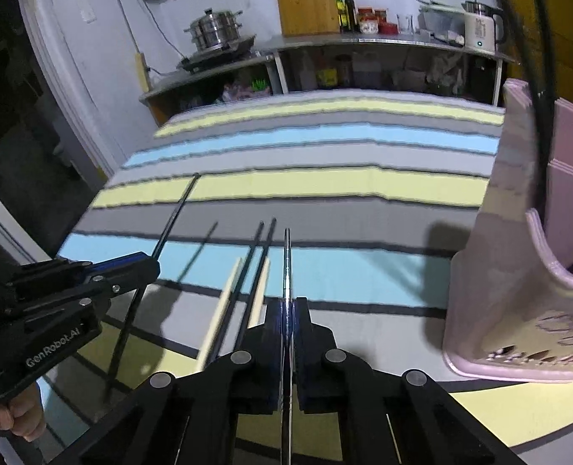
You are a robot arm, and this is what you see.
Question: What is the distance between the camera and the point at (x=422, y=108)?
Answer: 337 mm

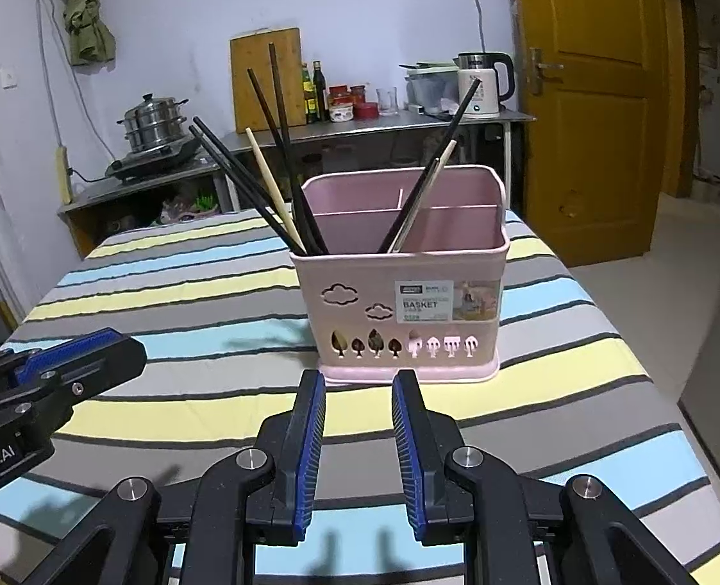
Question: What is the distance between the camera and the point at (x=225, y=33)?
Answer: 1364 mm

